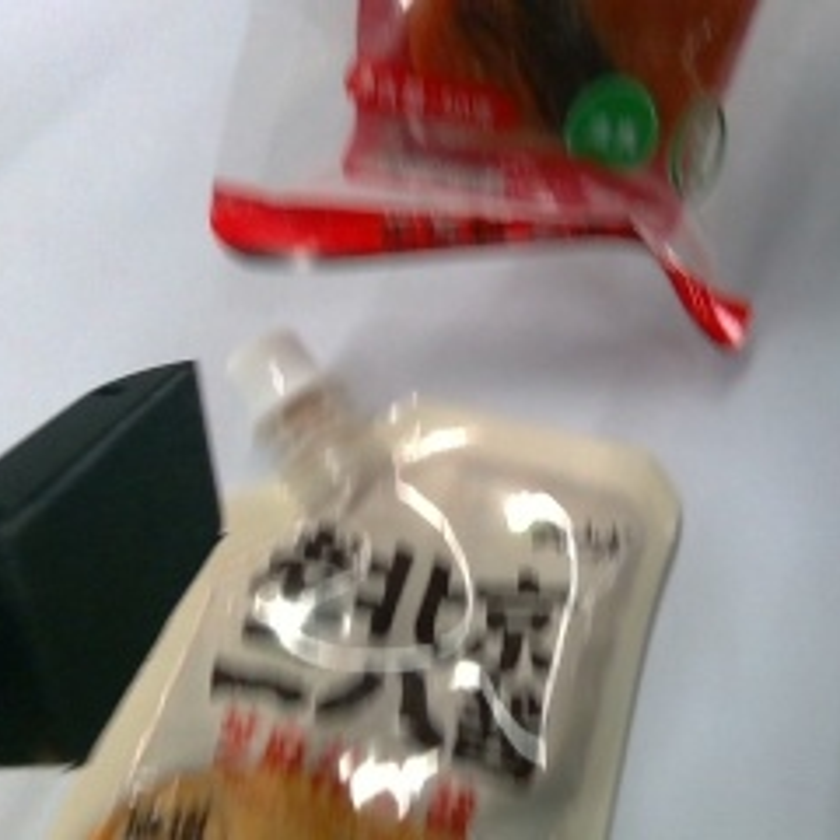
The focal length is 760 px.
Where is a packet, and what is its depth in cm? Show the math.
Location: (404, 684)
Endpoints: (207, 592), (626, 730)
Span in pixels = √((626 - 207)² + (730 - 592)²) = 441 px
True span ≈ 8.3 cm
Distance from the camera = focal length · true span / span in pixels = 760 · 8.3 / 441 = 14.3 cm
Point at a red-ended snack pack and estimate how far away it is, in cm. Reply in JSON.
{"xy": [449, 124], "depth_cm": 15.0}
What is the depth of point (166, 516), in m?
0.085
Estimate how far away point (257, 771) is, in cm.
12.4
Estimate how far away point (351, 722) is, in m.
0.127
